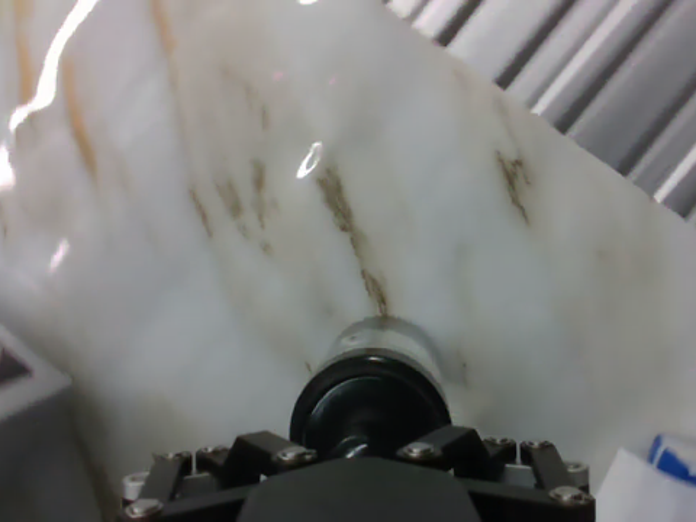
- the lid seen at (367, 406) → the spot at (71, 387) length: 19.9 centimeters
- camera range to the lid seen at (367, 406): 24.8 centimeters
- the spot at (71, 387) depth from viewpoint: 36.7 centimeters
